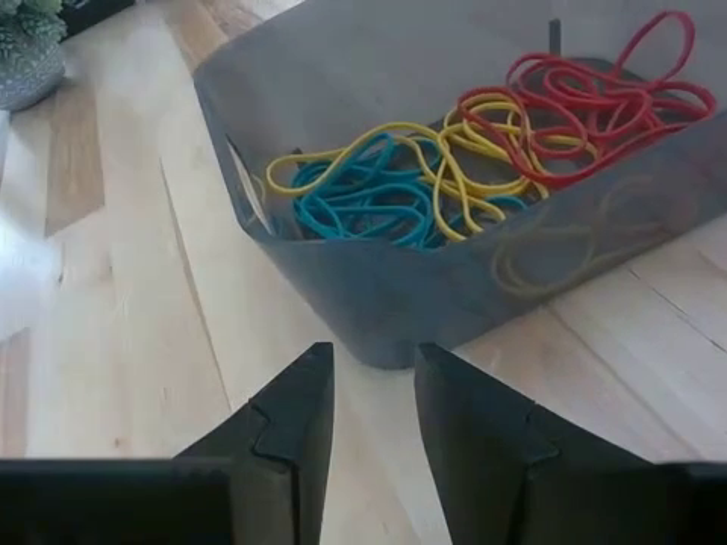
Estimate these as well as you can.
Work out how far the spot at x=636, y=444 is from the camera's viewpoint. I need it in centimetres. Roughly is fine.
15 centimetres
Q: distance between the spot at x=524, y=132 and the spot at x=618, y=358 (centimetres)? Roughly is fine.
11 centimetres
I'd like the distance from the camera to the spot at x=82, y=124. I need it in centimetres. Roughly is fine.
40 centimetres
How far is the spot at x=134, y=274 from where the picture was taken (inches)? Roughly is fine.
10 inches
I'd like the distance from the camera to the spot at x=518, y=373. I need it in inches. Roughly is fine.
7 inches
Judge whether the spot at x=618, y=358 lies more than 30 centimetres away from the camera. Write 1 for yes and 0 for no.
0
